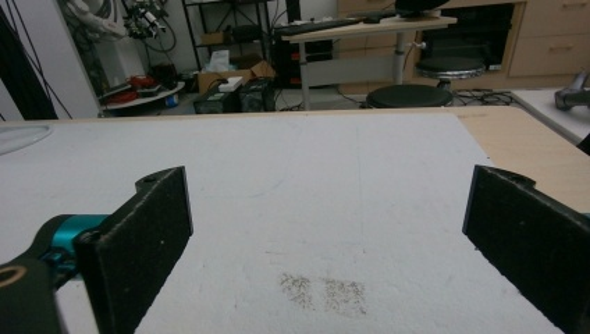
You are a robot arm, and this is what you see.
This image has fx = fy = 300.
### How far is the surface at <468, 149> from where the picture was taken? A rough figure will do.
0.31m

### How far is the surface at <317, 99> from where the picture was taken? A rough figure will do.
2.65m

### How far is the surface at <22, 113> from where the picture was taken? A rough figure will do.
1.23m

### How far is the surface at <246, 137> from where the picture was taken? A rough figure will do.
0.39m

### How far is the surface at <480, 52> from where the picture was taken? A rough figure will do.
2.36m

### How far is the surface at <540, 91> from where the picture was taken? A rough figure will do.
2.29m

